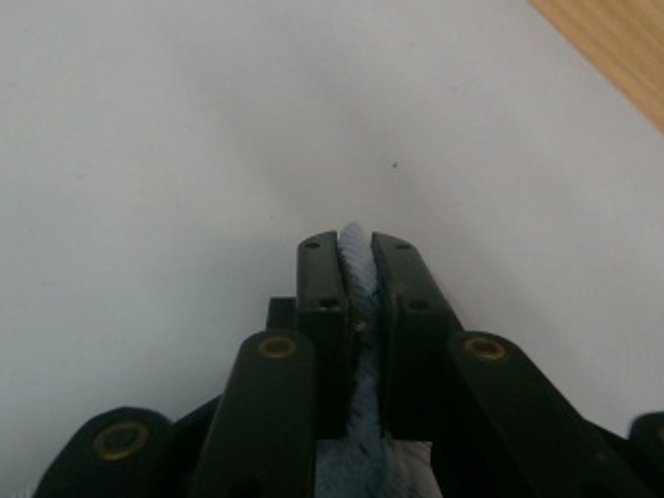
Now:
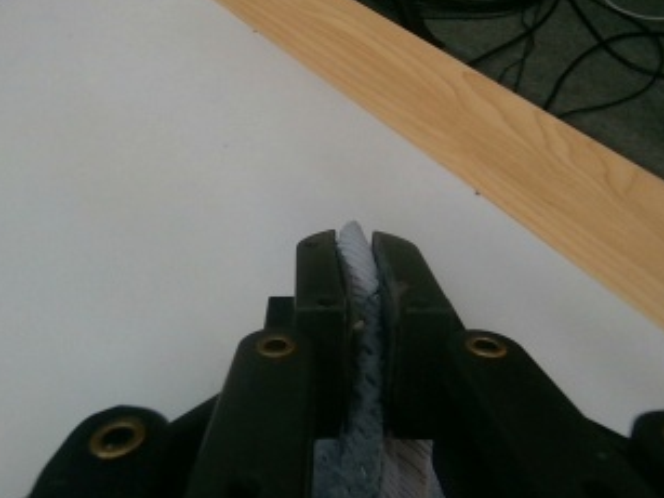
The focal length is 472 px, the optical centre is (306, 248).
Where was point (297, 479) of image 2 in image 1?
on the gripper
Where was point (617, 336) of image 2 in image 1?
out of view
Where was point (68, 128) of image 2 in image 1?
[43, 67]
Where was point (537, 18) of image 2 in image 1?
out of view
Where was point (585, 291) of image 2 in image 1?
out of view
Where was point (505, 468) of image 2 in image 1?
on the gripper
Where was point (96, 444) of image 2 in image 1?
on the gripper
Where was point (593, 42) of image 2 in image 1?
out of view
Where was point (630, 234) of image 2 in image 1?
out of view
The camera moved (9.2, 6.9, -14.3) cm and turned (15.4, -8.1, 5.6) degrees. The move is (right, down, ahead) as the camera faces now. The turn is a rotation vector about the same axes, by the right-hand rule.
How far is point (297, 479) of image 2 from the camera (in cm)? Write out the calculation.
In image 1: it moves with the camera, so can't triangulate
Depth ~ 5.1 cm
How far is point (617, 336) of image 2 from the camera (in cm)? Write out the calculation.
In image 1: out of view, so can't triangulate
Depth ~ 20.1 cm
